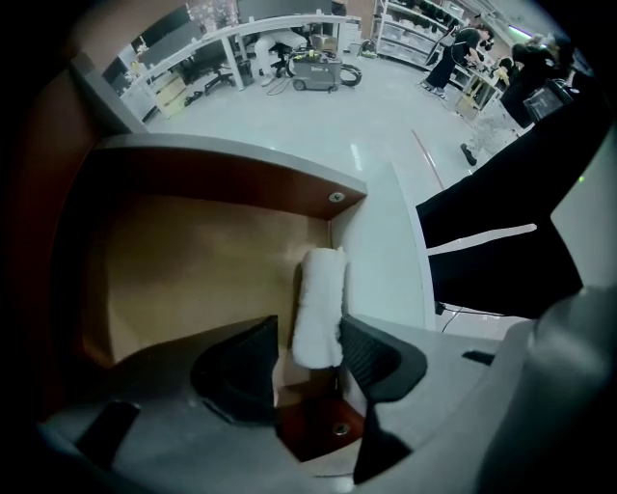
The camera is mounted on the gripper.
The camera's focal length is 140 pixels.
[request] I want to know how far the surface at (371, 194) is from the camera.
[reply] About 106 mm from the camera.
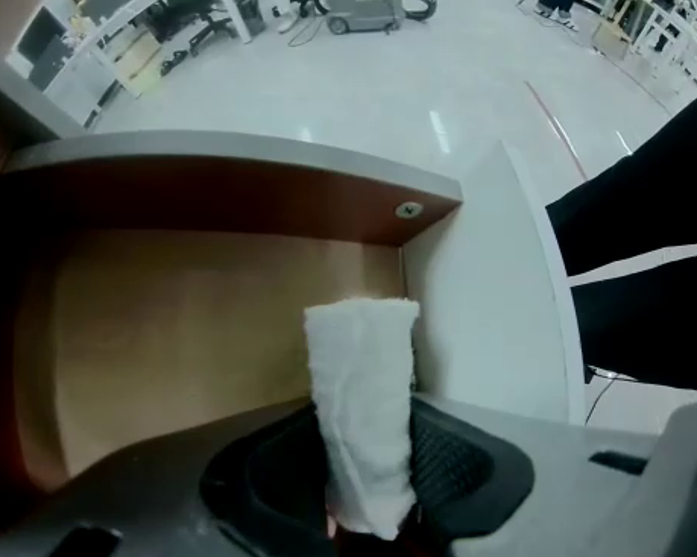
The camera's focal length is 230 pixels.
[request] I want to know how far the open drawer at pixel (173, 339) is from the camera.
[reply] About 93 mm from the camera.
